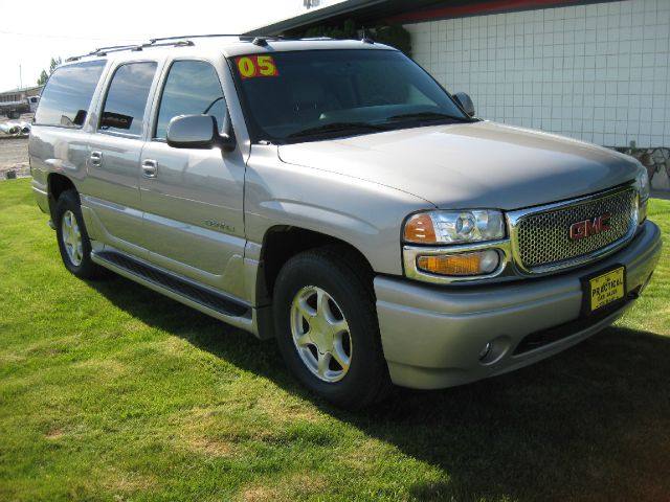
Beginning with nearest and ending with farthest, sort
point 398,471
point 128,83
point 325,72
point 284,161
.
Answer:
point 398,471
point 284,161
point 325,72
point 128,83

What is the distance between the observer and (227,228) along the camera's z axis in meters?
4.20

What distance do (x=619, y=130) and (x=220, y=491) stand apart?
33.4 ft

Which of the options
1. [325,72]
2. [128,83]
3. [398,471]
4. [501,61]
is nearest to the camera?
[398,471]

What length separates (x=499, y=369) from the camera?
133 inches

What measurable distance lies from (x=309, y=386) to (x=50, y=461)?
1312mm

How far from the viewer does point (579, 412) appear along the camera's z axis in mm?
3645

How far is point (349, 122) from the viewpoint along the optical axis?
4293 millimetres

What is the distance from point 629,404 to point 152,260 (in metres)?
3.17

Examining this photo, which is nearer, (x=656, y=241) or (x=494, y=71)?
(x=656, y=241)

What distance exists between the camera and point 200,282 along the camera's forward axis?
461cm

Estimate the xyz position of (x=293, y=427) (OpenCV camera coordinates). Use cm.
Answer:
(-20, 87, 363)

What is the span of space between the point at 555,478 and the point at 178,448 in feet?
5.58

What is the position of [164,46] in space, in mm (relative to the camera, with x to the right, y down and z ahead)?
(-1199, -1442, 5219)

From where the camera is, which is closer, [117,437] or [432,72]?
[117,437]

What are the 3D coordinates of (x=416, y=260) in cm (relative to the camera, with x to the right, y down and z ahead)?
(35, 4, 319)

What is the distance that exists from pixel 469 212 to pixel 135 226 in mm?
2824

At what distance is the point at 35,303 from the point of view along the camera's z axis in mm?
5914

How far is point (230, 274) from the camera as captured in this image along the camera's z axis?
426 cm

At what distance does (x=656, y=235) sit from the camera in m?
4.15

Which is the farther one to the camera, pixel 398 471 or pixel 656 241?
pixel 656 241

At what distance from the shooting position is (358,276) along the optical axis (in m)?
3.52

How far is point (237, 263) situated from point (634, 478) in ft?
7.49
